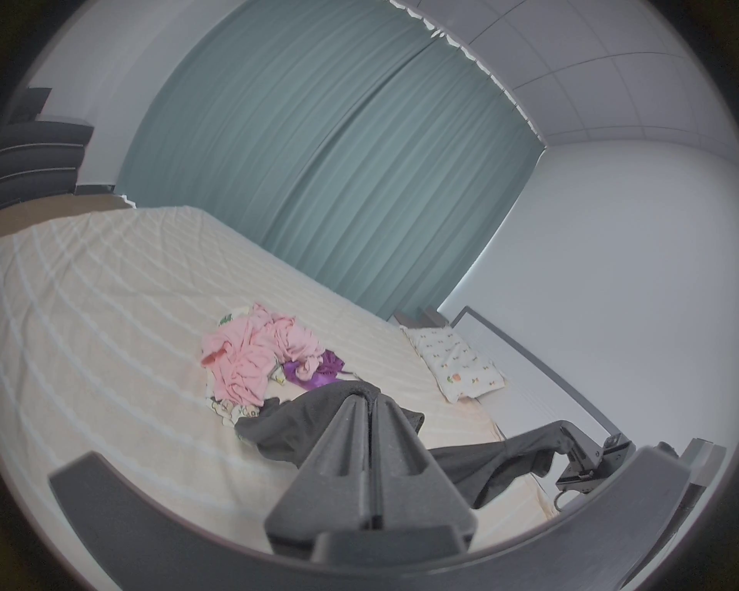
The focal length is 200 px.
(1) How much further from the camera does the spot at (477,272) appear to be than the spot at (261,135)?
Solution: around 0.59 meters
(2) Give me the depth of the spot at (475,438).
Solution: around 0.70 meters
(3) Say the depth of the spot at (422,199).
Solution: around 1.49 meters
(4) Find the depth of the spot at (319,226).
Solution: around 1.43 meters
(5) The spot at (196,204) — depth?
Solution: around 1.16 meters
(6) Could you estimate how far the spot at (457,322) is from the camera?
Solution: around 1.55 meters
